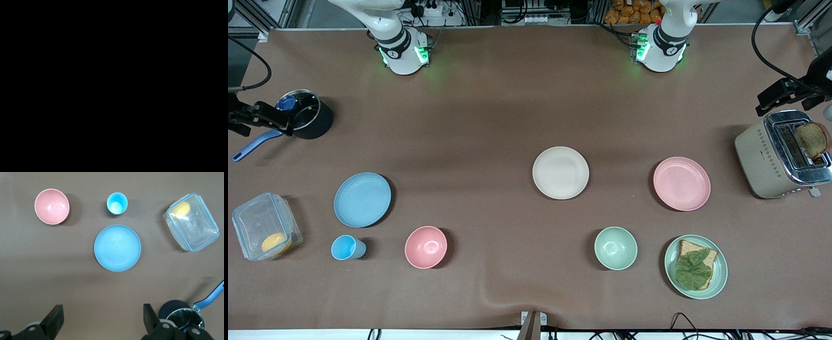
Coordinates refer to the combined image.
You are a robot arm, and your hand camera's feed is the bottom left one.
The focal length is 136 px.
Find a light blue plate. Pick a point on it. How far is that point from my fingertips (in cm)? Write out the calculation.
Where the fingertips would meet: at (104, 305), depth ~ 16.4 cm
Light blue plate: at (117, 248), depth ~ 60.0 cm
Ahead = object depth - fingertip depth = 60.0 - 16.4 = 43.6 cm
Right of the fingertips ~ 3.1 cm
Down from the fingertips ~ -9.7 cm
Total distance = sqrt(ahead**2 + right**2 + down**2) = sqrt(43.6**2 + 3.1**2 + (-9.7)**2) = 44.8 cm
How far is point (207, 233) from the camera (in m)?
0.537
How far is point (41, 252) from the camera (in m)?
0.602
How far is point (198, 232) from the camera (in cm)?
53.9
